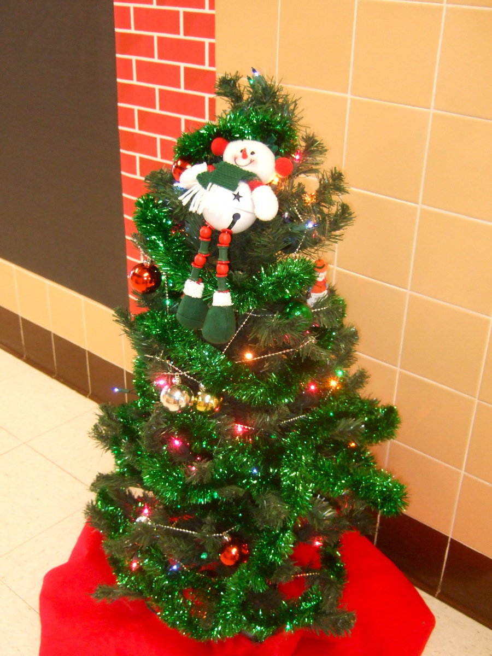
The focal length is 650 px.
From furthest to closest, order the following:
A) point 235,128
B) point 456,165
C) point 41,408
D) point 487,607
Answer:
point 41,408 > point 487,607 > point 456,165 > point 235,128

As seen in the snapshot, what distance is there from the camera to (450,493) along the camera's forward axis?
1650mm

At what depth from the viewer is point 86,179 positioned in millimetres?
2188

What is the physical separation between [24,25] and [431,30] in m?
1.42

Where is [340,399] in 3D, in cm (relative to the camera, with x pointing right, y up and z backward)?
(20, -15, -136)

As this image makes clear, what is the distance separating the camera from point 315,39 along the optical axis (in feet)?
4.93

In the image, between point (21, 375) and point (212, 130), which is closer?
point (212, 130)

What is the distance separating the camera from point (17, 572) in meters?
1.75

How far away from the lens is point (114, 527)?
1.51 metres

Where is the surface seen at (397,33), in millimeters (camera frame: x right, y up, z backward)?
(320, 624, -1369)

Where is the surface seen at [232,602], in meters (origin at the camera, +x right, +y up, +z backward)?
(-0.03, -0.55, -1.30)

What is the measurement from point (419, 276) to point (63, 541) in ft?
4.05

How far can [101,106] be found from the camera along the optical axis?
204 centimetres

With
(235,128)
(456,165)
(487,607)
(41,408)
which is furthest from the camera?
(41,408)

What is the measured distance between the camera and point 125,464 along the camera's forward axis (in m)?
1.45

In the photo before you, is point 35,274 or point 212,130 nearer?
point 212,130

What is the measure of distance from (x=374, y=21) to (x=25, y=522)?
1636 millimetres

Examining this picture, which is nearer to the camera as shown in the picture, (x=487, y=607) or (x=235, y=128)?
(x=235, y=128)

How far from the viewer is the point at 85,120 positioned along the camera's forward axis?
2.10 metres

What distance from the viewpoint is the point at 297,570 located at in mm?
1358

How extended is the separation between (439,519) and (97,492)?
88 cm

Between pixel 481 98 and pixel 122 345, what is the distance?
1.47 m

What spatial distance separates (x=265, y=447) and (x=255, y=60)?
0.97 m
